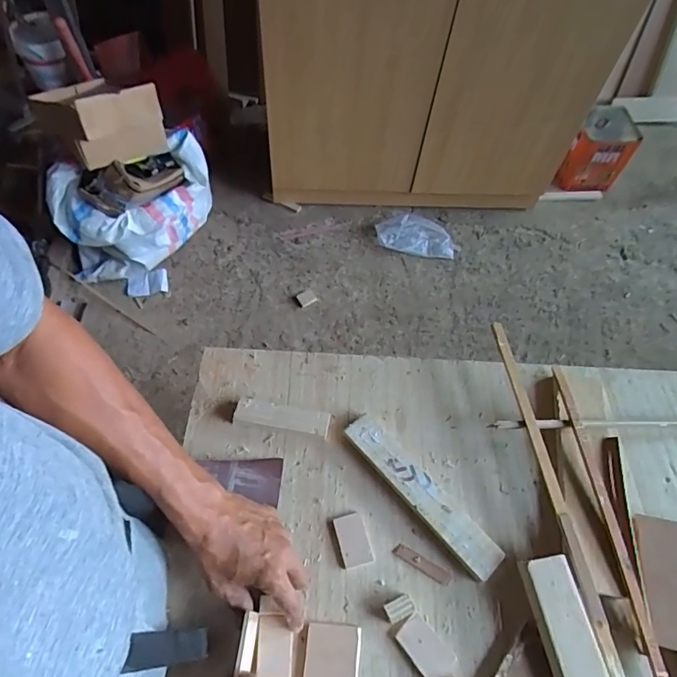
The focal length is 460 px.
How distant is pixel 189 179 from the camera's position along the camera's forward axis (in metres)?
1.621

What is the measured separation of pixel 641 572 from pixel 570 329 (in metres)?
1.395

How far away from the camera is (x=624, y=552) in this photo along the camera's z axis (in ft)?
1.695

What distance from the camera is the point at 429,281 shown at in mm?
1847

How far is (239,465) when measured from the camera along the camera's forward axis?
1.731 ft

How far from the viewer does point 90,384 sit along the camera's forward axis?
1.203ft

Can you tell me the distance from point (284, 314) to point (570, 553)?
1333 mm

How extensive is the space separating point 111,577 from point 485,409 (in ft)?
1.590

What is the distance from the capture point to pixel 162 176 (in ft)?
5.220

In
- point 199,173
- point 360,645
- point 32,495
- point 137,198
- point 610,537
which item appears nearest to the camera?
point 32,495

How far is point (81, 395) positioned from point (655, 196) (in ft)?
8.881

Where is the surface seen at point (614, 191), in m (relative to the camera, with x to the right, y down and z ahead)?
(1.344, -0.718, 2.261)

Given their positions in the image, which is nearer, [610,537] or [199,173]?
[610,537]

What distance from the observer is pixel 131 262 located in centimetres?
167.6

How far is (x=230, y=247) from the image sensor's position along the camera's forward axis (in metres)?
1.837

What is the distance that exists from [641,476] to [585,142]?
1.949 metres

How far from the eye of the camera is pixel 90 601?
251 mm

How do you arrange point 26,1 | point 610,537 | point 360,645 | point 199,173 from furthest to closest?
point 26,1, point 199,173, point 610,537, point 360,645

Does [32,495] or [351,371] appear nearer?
[32,495]

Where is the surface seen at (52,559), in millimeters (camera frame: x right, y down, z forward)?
(-139, 107, 226)

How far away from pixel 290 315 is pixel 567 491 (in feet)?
4.183

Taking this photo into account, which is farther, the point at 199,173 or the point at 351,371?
the point at 199,173

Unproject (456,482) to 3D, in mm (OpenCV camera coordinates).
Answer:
(144, 176, 567)
